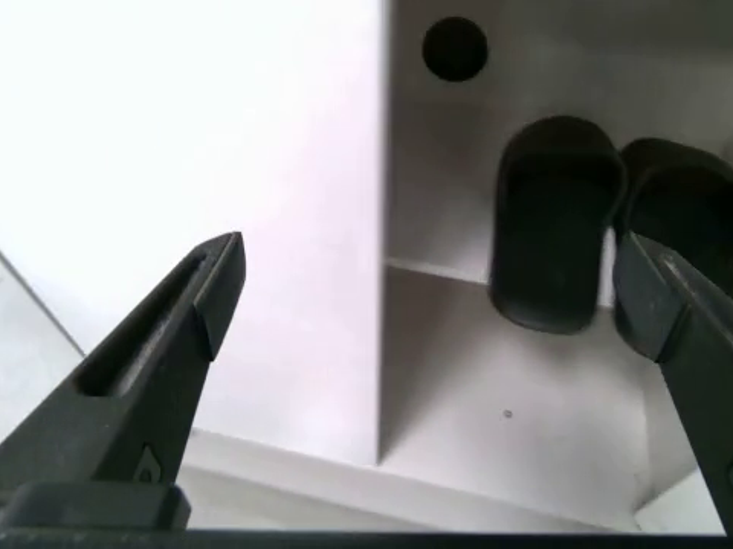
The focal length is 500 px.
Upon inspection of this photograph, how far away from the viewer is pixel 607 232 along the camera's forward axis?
305 millimetres

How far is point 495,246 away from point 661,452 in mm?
245

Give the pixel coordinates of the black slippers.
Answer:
(602, 214)

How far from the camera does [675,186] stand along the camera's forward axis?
29.7 cm

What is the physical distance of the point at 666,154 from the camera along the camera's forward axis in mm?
308

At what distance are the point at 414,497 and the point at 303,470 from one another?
9.2cm

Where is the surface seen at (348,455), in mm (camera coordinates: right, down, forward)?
(-14, 148, 409)

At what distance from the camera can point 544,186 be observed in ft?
1.009

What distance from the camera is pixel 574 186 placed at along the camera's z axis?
30.6cm

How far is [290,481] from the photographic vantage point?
401 mm

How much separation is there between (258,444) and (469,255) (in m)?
0.246

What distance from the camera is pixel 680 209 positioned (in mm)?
295

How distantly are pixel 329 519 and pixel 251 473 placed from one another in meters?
0.074

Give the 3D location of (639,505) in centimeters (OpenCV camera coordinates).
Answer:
(22.0, 18.7, 38.6)

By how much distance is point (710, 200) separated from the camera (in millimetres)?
291
